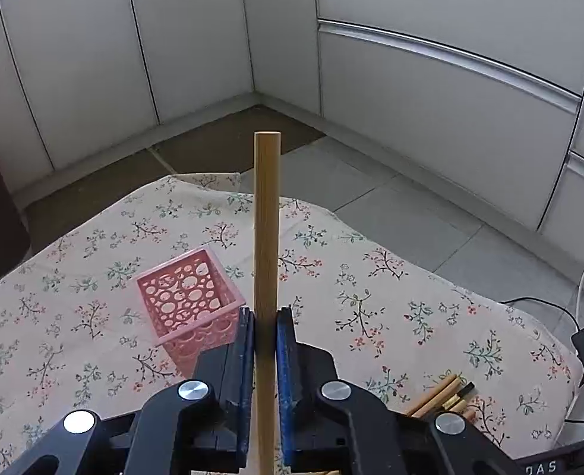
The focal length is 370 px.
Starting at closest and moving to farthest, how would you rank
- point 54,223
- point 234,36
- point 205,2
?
1. point 54,223
2. point 205,2
3. point 234,36

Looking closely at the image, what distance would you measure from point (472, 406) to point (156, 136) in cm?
124.5

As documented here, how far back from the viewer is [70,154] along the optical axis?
102.4 cm

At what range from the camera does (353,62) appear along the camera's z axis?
89.6cm

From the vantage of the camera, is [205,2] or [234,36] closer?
[205,2]

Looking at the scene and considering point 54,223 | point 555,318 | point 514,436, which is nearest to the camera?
point 514,436

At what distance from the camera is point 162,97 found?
113.4 cm

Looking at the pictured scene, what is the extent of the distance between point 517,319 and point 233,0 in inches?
49.23

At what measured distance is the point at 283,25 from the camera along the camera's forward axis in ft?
3.374

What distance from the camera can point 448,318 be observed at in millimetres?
362

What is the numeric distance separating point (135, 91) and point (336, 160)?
2.268ft

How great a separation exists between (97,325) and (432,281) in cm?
39.2

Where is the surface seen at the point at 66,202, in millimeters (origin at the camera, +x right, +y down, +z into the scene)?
(-717, -110, 1010)

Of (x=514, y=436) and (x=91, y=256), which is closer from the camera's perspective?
(x=514, y=436)

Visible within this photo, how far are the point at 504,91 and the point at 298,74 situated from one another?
0.683m

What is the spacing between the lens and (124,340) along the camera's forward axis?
361 mm

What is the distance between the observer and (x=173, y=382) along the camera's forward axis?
1.068 ft

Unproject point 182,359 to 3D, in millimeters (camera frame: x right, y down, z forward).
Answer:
(-89, 102, 282)

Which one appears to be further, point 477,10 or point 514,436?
point 477,10

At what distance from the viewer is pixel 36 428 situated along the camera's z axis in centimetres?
27.2

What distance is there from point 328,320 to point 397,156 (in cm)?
72.8

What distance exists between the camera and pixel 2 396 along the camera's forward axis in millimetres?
293

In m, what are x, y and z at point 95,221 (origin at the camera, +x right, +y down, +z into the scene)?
(-0.293, -0.023, 0.492)
